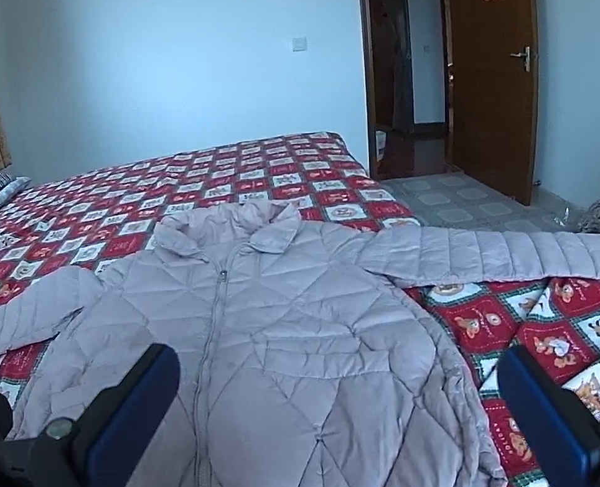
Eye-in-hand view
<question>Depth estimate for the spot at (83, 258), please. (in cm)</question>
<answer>The depth is 73.0 cm.</answer>
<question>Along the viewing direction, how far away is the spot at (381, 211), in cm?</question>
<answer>Maybe 77.2 cm.</answer>
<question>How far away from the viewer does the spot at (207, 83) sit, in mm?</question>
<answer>2258 mm from the camera.</answer>
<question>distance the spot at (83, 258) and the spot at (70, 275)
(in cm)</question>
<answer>About 18.7 cm apart.</answer>
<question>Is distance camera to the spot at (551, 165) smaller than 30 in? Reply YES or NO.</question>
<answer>NO</answer>
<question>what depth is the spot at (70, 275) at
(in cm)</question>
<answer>About 56.1 cm.</answer>
